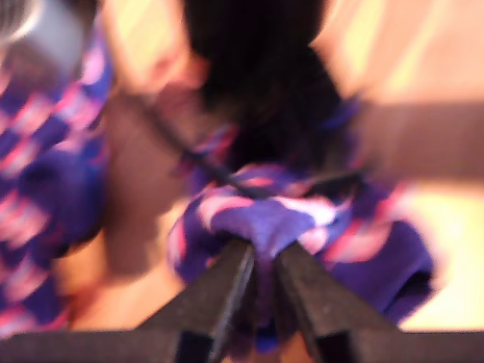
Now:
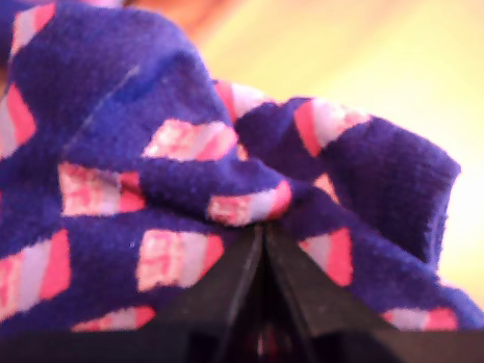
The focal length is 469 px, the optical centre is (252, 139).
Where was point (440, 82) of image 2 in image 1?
out of view
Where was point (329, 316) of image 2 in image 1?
on the gripper
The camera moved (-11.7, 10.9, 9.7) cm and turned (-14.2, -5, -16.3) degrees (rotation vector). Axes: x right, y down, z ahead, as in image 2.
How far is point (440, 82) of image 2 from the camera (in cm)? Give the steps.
Match in image 1: out of view, so can't triangulate
Depth by eye: about 13.9 cm
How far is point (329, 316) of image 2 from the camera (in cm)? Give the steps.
Match in image 1: it moves with the camera, so can't triangulate
Depth by eye: about 8.2 cm
